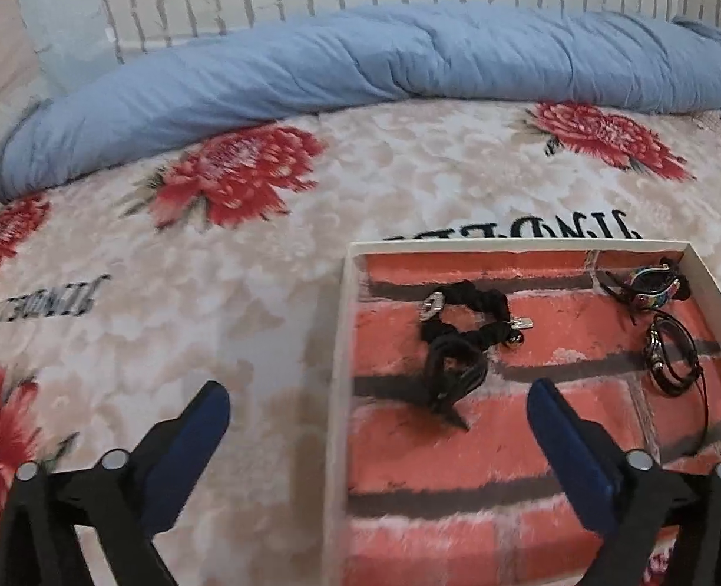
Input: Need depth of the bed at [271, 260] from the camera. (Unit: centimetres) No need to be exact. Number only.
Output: 32
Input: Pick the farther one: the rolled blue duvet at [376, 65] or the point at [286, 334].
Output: rolled blue duvet at [376, 65]
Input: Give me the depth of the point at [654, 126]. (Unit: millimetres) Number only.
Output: 475
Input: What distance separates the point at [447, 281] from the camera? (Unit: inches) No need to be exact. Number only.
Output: 11
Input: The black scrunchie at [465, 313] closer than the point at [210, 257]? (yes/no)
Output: yes
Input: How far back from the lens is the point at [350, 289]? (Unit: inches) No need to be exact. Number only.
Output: 10
